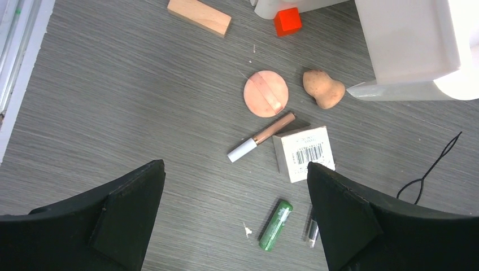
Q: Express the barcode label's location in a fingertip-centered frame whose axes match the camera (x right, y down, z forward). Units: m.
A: (0.084, 0.002, 0.138)
